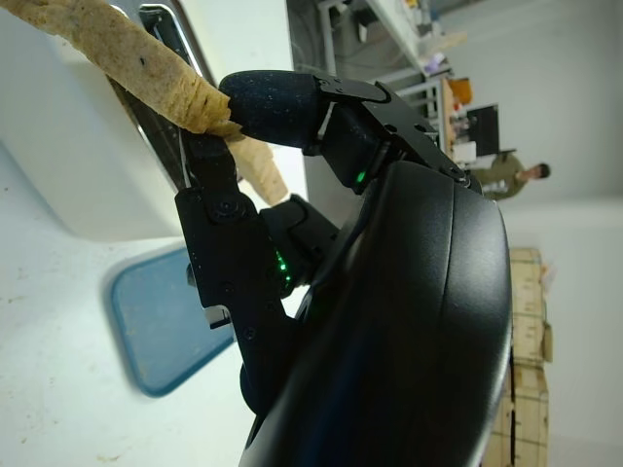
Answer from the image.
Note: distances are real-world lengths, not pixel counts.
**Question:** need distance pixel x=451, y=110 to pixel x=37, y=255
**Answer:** 395.1 cm

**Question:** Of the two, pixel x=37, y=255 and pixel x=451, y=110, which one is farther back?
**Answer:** Pixel x=451, y=110

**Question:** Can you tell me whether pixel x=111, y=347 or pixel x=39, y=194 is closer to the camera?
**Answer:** Pixel x=39, y=194

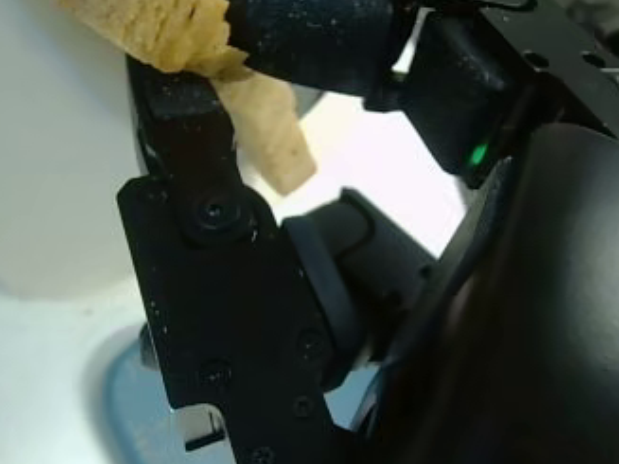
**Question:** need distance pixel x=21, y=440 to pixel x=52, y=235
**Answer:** 11.6 cm

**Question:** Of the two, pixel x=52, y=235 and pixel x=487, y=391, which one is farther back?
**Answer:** Pixel x=52, y=235

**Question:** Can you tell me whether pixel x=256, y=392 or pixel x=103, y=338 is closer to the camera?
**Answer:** Pixel x=256, y=392

